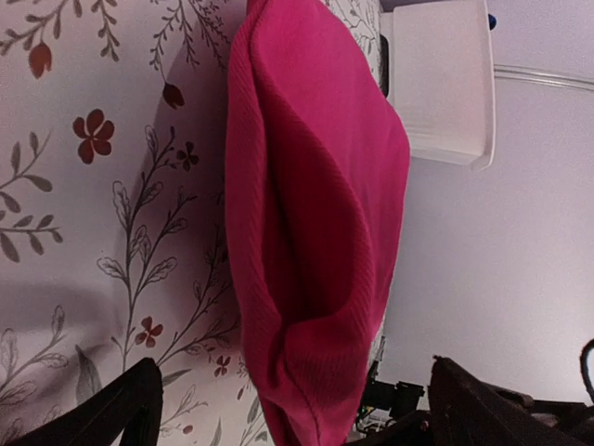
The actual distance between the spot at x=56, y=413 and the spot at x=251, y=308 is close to 8.3 cm.
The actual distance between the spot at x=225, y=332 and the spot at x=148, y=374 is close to 8.0 cm.
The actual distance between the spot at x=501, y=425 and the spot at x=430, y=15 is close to 50.6 cm.
